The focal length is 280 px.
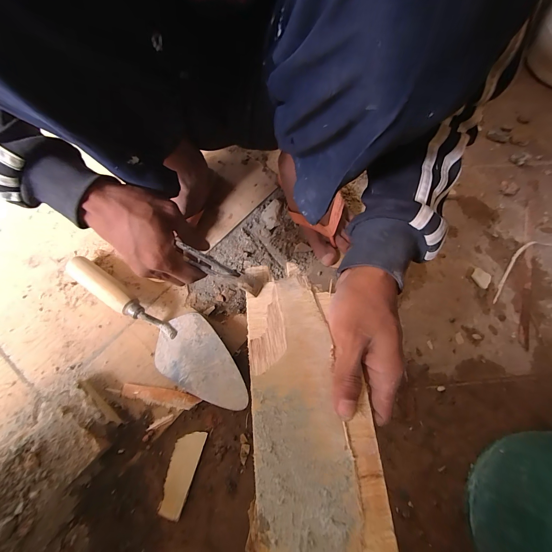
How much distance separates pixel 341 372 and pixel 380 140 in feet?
0.517

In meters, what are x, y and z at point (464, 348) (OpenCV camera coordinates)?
(0.285, 0.110, 0.423)

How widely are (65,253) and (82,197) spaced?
267 mm

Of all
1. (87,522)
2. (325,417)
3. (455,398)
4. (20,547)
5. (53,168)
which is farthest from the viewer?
(455,398)

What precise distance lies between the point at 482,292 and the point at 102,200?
0.544 m

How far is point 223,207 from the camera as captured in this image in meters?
0.491

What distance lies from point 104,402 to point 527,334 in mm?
618

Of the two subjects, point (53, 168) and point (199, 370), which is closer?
point (53, 168)

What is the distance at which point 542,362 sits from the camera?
420mm

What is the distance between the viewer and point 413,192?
0.787 ft

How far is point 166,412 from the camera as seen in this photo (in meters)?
0.374

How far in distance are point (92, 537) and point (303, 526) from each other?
0.945 feet

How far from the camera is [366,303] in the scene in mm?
203

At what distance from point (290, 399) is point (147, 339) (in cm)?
27.9

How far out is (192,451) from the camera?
0.357 metres

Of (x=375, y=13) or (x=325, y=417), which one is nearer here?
(x=375, y=13)

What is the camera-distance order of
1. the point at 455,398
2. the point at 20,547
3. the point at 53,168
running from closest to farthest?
1. the point at 53,168
2. the point at 20,547
3. the point at 455,398

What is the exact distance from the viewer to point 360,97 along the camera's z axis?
15.3cm

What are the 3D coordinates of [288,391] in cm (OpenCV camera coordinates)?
(0.9, 8.8, 21.5)

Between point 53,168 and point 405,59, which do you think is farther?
point 53,168

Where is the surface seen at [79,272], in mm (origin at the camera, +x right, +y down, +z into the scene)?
(-279, -5, 397)

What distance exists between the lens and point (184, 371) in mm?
374

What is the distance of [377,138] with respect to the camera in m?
0.173
